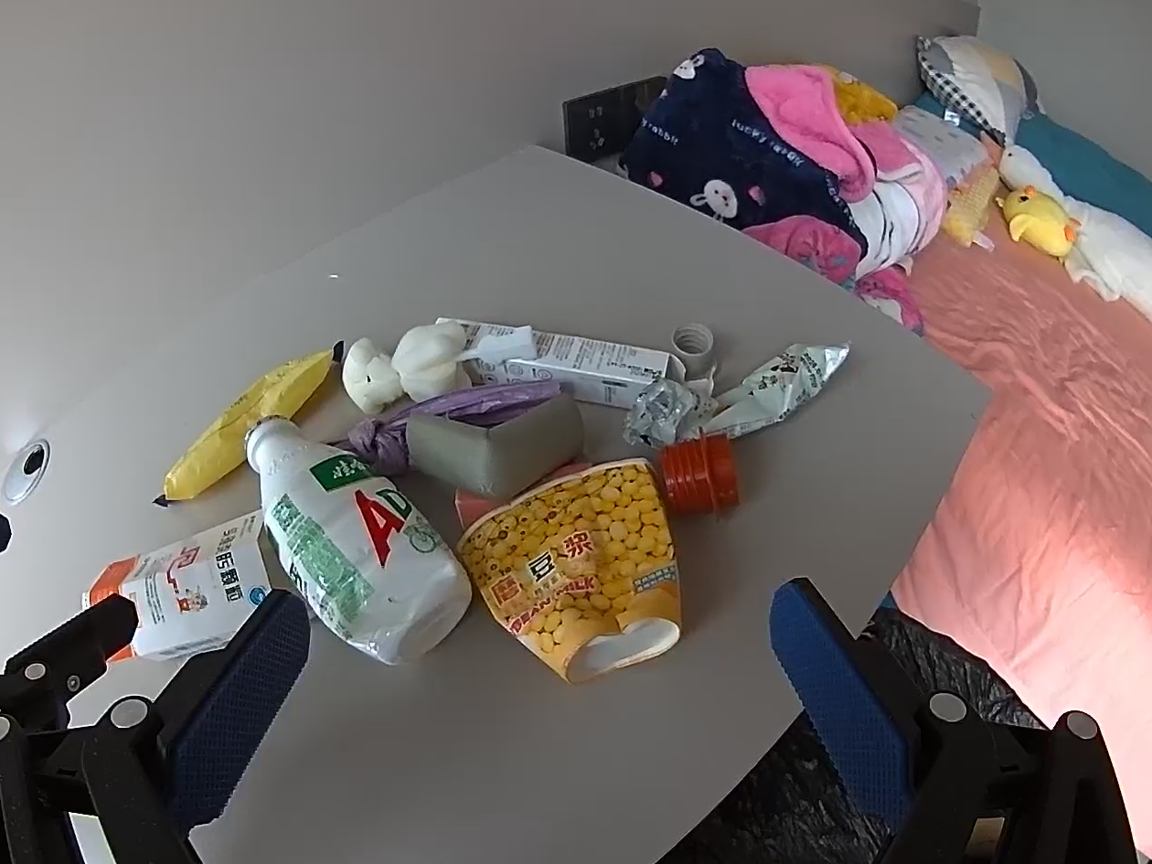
(1) The crumpled foil pouch near (758, 381) is how far from the camera?
a: 11 centimetres b: 15 centimetres c: 30 centimetres d: 21 centimetres
Solution: c: 30 centimetres
(2) Compute the depth of the grey block near (501, 445) in camera coordinates.
a: 7 centimetres b: 13 centimetres c: 24 centimetres
Solution: c: 24 centimetres
(3) Quick one: depth of the knotted purple bag near (383, 444)?
a: 28 centimetres b: 14 centimetres c: 56 centimetres d: 7 centimetres
Solution: a: 28 centimetres
(4) Determine the physical width of the crushed yellow soy-milk cup near (585, 560).
a: 4 centimetres b: 6 centimetres c: 8 centimetres
Solution: c: 8 centimetres
(5) Estimate the red ribbed cap near (704, 473)'s real width, not how big it looks in the image.
a: 4 centimetres b: 2 centimetres
Solution: a: 4 centimetres
(6) Is the small white plush toy near (402, 361) or is the grey worktop near (538, 777) the farther one from the camera?
a: the grey worktop b: the small white plush toy
Solution: b: the small white plush toy
